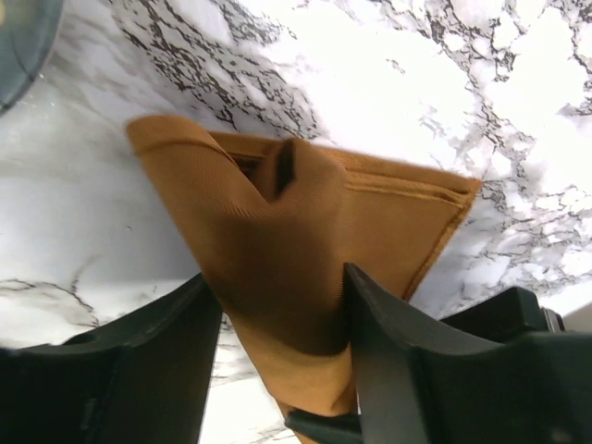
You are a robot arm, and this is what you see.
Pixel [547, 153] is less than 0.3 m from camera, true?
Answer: Yep.
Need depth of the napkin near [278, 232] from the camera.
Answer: Around 0.108 m.
